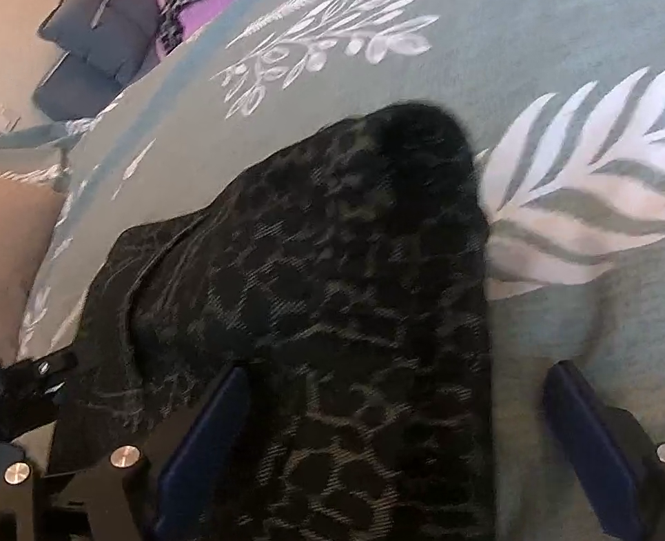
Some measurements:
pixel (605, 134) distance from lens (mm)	131
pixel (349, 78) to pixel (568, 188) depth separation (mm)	149
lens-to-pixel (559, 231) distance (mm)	128
